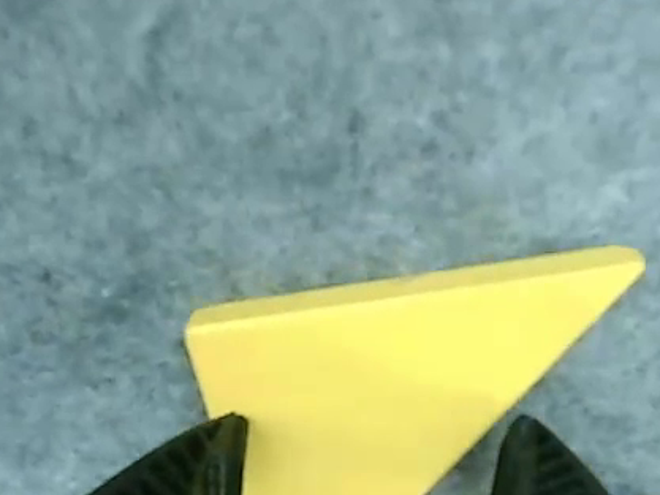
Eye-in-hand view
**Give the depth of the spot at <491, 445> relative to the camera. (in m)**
0.125m.

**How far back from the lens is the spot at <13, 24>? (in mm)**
97mm.

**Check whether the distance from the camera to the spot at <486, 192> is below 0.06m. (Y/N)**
N.

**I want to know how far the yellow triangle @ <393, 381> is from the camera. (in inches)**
4.2in.

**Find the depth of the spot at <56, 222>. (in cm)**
10.7cm.

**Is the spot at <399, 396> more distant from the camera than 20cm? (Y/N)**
N.

